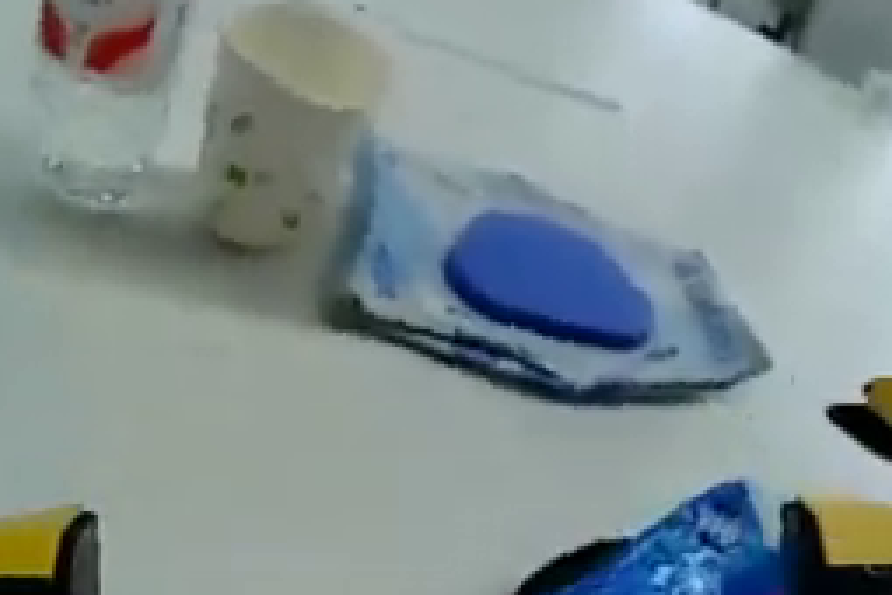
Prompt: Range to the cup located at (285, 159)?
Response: Measured from the camera, the cup located at (285, 159) is 26.2 centimeters away.

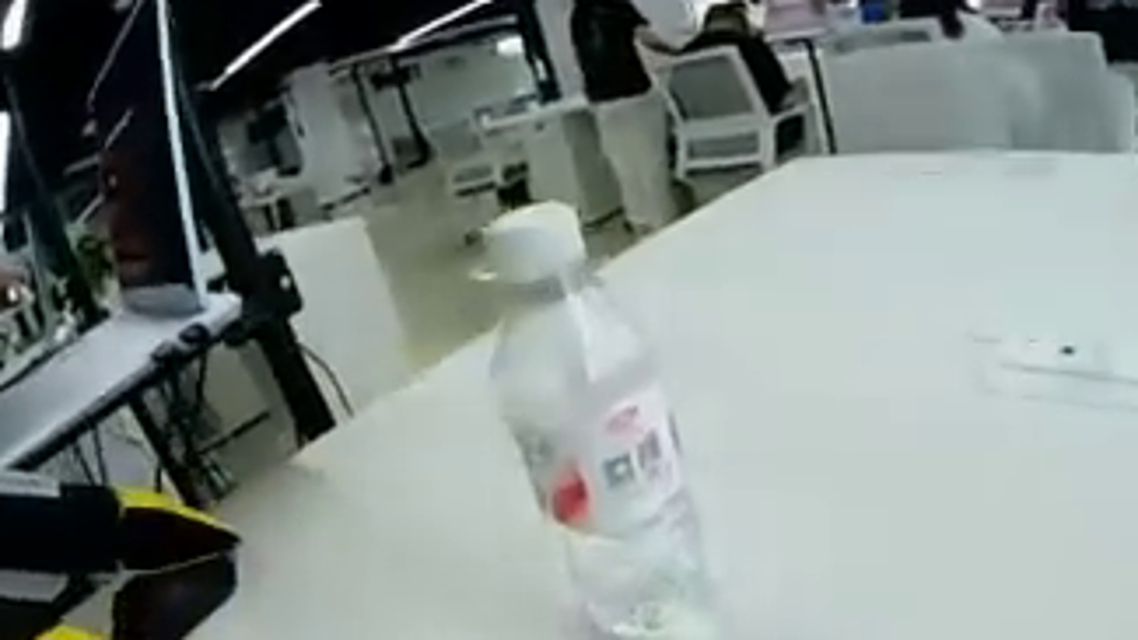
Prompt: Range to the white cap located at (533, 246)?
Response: Measured from the camera, the white cap located at (533, 246) is 23.9 centimeters away.

